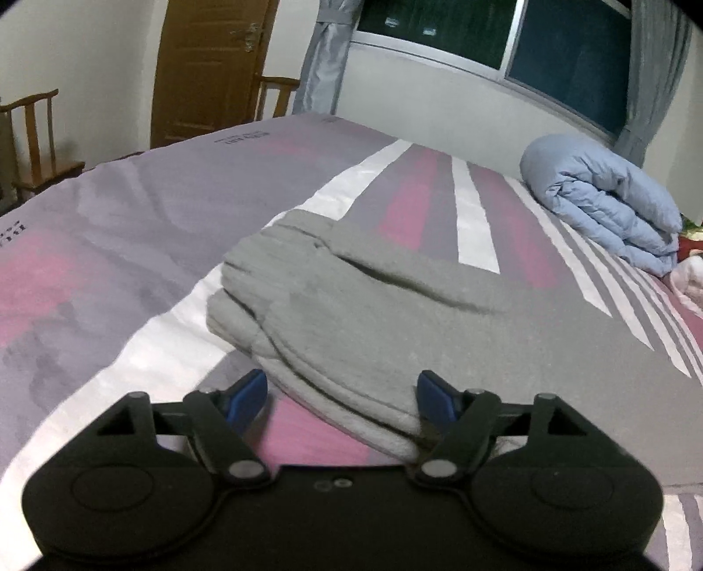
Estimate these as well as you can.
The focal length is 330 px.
I need to know which is nearer the camera, the door at (207, 66) or the folded light-blue duvet at (606, 202).
Answer:
the folded light-blue duvet
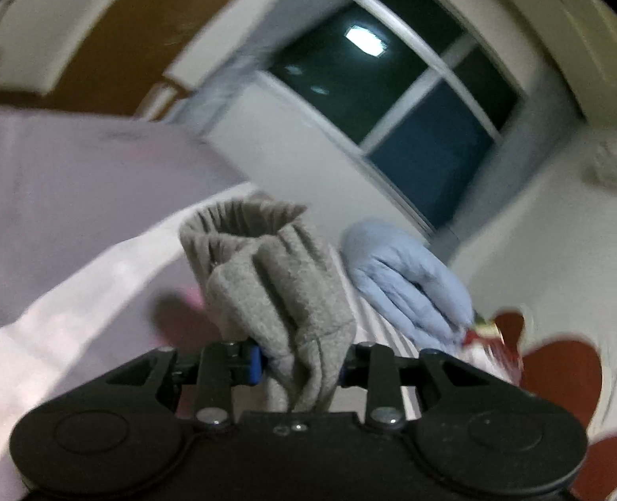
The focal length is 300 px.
I need to know which is nearer the camera, the surface at (415, 123) or the surface at (323, 357).
Answer:
the surface at (323, 357)
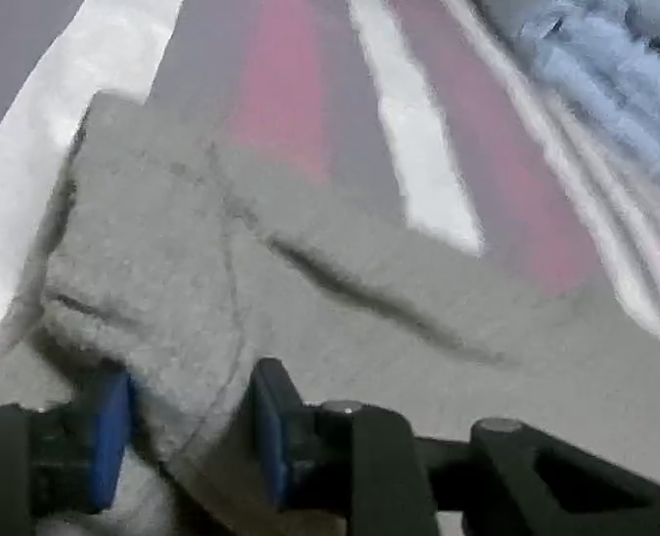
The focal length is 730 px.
I need to know which is nearer the camera, the folded pale blue duvet at (642, 58) or the surface at (434, 57).
Answer:
the surface at (434, 57)
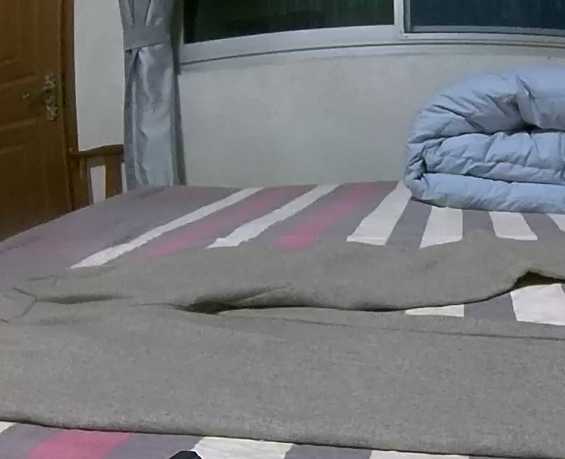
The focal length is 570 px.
I need to know which is nearer the camera, the surface at (116, 24) or the surface at (334, 456).
Answer:
the surface at (334, 456)
